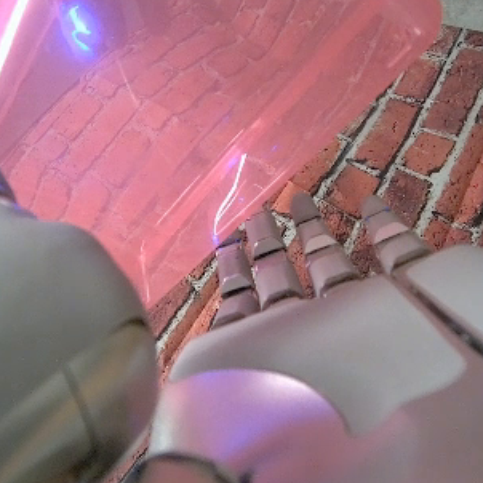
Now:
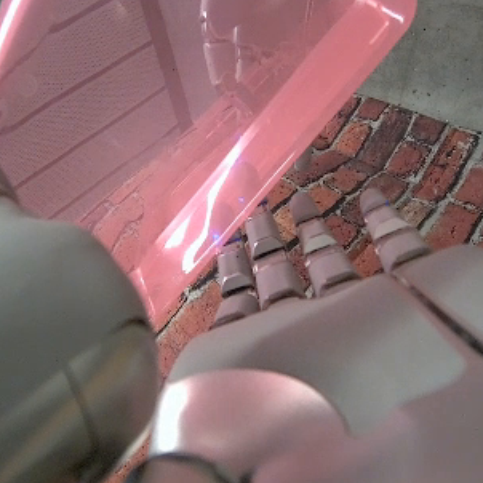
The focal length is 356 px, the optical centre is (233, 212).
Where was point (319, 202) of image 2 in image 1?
hidden
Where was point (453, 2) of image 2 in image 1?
out of view
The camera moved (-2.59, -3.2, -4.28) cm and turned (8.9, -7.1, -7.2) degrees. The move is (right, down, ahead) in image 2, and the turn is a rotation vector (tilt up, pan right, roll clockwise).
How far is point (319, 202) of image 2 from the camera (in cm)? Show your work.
Same point in image 1: hidden, so can't triangulate
Depth by eye: about 66.0 cm
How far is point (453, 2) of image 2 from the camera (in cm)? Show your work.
Same point in image 1: out of view, so can't triangulate
Depth by eye: about 68.3 cm
